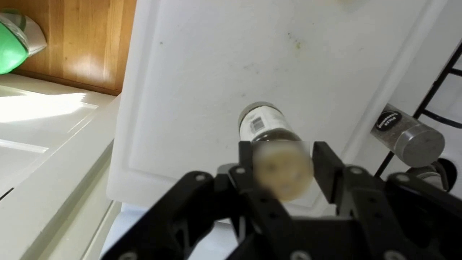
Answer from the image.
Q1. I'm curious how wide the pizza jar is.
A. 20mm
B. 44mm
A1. B.

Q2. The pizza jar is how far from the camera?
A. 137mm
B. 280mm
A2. B.

